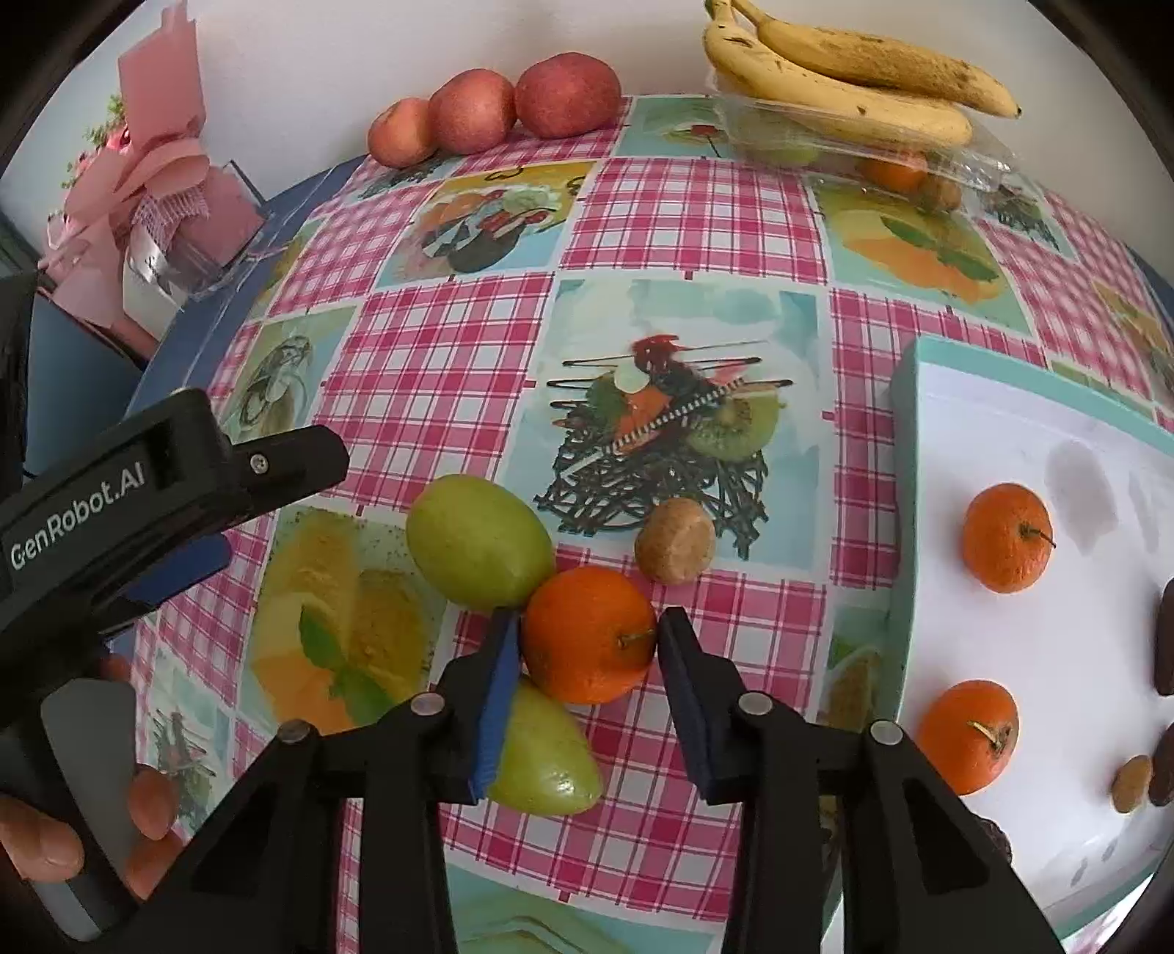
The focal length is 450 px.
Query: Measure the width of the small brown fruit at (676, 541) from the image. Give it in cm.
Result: roughly 2.3 cm
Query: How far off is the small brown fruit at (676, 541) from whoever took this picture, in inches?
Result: roughly 4.9 in
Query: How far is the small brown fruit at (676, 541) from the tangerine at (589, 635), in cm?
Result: roughly 3.6 cm
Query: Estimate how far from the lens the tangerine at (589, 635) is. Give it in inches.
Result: roughly 4.3 in
